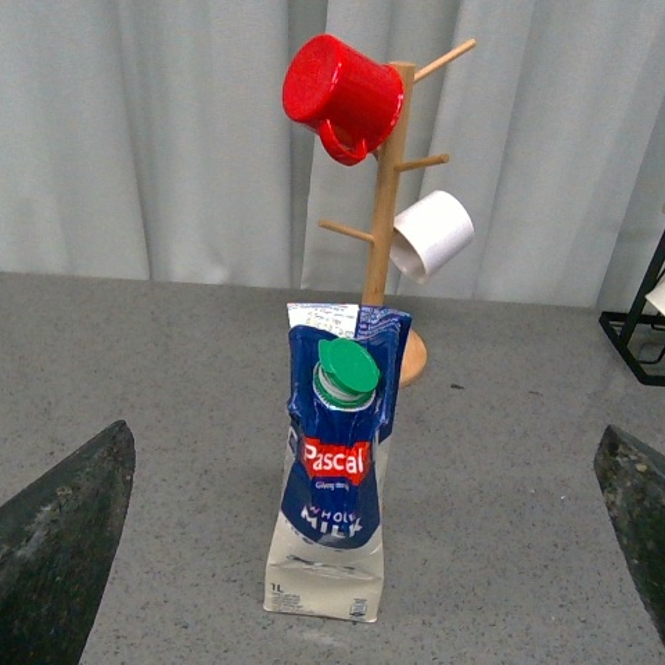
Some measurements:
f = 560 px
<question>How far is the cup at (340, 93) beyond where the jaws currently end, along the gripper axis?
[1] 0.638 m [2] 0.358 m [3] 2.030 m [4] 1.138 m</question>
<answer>2</answer>
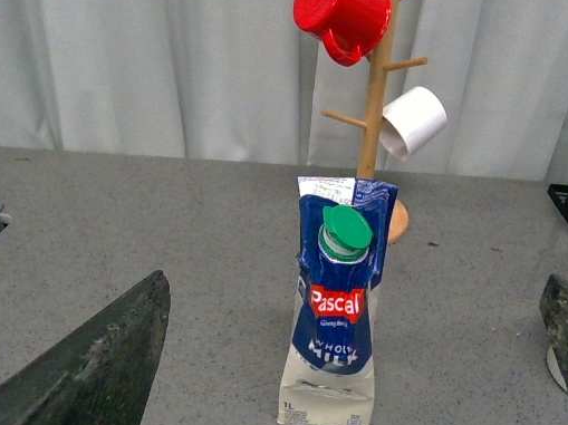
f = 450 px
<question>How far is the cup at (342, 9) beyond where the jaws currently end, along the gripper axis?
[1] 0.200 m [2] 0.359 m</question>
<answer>2</answer>
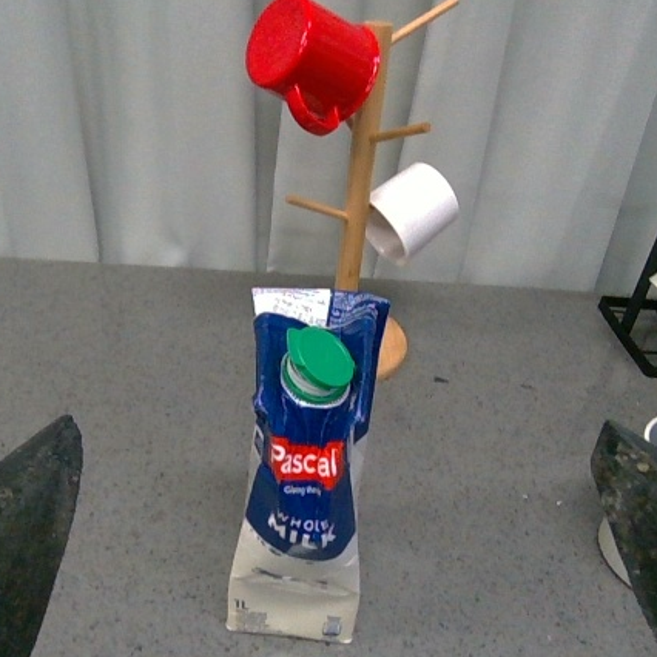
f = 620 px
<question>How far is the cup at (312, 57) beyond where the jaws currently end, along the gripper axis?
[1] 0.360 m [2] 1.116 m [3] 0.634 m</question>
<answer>1</answer>
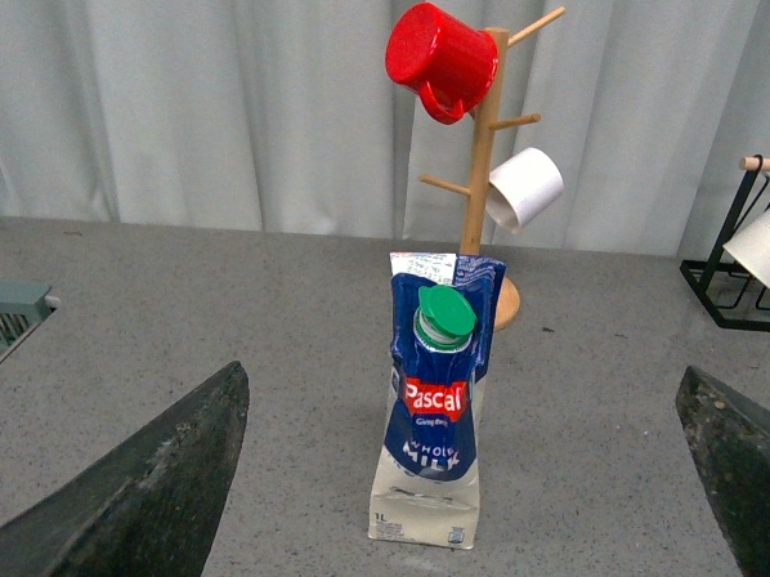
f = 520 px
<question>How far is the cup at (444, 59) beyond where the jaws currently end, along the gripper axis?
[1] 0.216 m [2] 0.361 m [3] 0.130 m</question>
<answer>2</answer>
